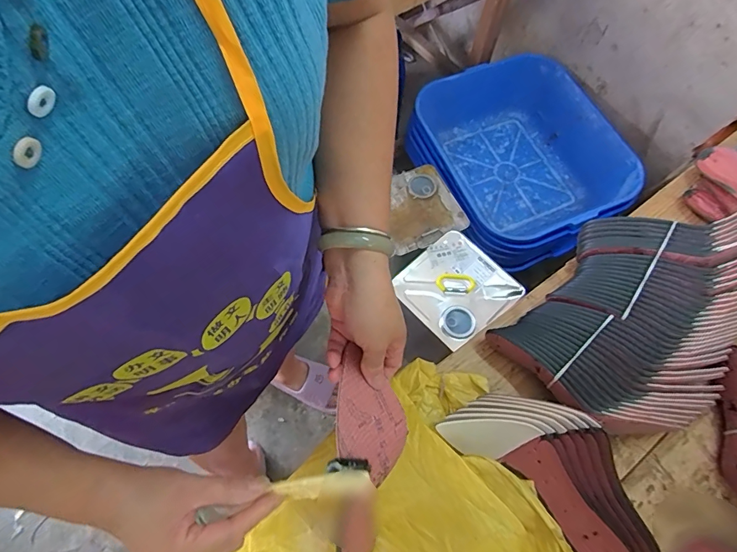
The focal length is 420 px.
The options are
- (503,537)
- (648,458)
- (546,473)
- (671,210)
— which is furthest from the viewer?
(671,210)

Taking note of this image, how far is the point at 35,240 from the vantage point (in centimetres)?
15.5

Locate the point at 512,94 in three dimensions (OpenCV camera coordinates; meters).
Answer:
(0.488, -0.613, 1.425)

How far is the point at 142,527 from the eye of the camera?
301mm

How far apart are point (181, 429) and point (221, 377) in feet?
0.683

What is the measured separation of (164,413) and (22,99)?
0.457 metres

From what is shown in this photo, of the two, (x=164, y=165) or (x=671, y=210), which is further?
(x=671, y=210)

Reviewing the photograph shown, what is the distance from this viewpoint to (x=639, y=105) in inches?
48.56

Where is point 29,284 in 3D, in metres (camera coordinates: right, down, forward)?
(-0.128, 0.003, 0.159)

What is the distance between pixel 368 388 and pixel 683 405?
36.8 cm

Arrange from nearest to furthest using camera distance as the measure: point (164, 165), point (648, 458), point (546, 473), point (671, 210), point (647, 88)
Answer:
point (164, 165) → point (546, 473) → point (648, 458) → point (671, 210) → point (647, 88)

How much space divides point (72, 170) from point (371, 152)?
9.28 inches

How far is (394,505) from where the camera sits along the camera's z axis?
45.9cm

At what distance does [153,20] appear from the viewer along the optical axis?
14.6cm

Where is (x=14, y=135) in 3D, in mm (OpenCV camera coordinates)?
(-113, -45, 135)

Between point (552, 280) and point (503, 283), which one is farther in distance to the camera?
point (503, 283)

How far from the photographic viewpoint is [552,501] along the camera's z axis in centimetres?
46.9

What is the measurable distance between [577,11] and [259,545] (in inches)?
59.53

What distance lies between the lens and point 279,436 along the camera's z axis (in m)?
1.154

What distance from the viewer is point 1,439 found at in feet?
0.968

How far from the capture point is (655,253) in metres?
0.559

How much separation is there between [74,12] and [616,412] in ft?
1.794

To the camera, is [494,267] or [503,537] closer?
[503,537]
